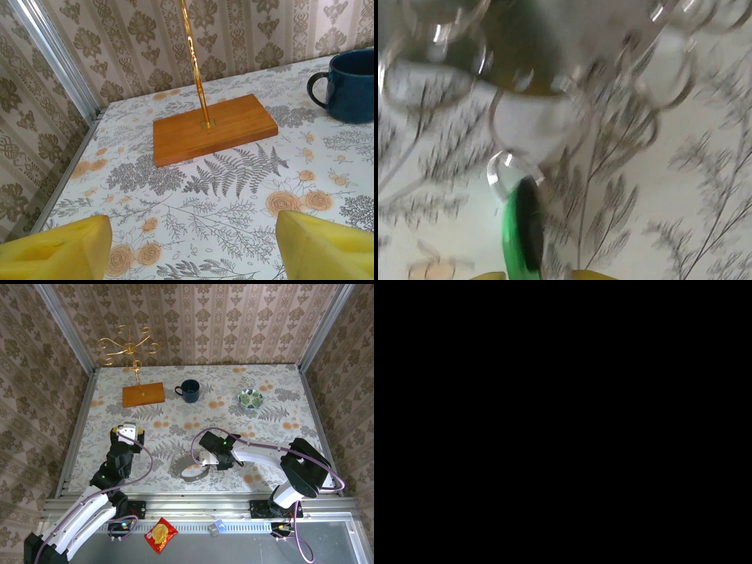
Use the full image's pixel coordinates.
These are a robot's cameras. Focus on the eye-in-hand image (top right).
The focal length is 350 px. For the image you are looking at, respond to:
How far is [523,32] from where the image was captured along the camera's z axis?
3.06 inches

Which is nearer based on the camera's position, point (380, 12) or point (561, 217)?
point (380, 12)

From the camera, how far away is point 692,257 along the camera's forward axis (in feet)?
0.457

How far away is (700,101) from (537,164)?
0.165 ft

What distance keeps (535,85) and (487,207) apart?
0.037 meters

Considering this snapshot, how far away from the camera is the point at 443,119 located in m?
0.080

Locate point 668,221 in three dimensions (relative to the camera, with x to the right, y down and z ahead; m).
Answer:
(0.036, 0.028, 0.124)

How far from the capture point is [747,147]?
0.120 meters

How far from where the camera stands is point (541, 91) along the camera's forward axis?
3.36 inches

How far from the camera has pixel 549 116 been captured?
0.089 meters

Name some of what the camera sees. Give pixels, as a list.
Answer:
- small metal ring (513,172)

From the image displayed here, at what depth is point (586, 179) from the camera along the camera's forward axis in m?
0.103

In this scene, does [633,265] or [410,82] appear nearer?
[410,82]

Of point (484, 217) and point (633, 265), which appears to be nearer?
point (484, 217)

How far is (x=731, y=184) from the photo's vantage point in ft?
0.414

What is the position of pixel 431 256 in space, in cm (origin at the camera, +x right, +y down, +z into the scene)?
(-3.8, 3.3, 9.7)

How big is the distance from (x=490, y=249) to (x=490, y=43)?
2.38 inches

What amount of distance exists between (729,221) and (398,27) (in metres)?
0.128
